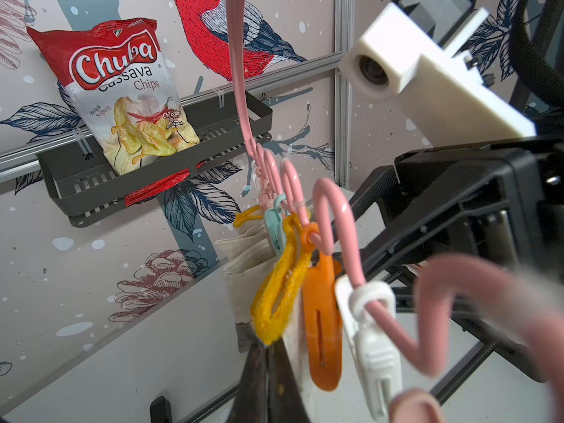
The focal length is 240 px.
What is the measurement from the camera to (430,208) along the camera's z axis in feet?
0.34

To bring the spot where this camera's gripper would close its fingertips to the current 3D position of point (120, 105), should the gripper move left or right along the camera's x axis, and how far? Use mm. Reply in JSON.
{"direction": "left", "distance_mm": 241}

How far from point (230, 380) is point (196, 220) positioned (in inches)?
14.69

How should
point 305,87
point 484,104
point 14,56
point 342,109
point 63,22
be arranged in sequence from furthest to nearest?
point 342,109
point 305,87
point 63,22
point 14,56
point 484,104

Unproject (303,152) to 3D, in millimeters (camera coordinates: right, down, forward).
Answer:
(74, -200, 861)

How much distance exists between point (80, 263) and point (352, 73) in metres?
0.63

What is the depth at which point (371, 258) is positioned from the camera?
4.24 inches

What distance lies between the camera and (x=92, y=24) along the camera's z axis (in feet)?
1.25

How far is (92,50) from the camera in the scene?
333 millimetres

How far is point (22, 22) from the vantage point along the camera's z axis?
32.8cm

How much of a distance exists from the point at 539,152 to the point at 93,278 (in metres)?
0.70

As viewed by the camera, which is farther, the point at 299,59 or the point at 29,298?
the point at 299,59

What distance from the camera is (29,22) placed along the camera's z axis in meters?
0.33

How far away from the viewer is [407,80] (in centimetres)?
11.9

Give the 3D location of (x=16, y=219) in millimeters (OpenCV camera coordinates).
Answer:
(-488, 14, 398)

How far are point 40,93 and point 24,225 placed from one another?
22.7 centimetres

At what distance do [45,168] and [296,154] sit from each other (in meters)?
0.66

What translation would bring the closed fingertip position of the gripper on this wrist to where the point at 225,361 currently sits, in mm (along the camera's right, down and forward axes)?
(-111, 238, 389)

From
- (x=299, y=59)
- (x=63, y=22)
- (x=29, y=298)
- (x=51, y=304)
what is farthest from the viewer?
(x=299, y=59)

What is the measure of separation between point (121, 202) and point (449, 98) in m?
0.42

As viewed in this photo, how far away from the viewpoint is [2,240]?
0.39m

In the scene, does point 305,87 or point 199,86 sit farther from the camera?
point 305,87

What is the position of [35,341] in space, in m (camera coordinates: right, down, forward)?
(-0.533, 0.262, 0.476)

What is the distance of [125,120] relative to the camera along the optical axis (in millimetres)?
352

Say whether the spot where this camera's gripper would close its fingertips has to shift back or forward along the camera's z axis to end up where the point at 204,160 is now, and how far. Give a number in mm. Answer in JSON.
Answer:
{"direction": "forward", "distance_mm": 335}

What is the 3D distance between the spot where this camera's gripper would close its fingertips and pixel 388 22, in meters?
0.14

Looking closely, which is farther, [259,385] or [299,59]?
[299,59]
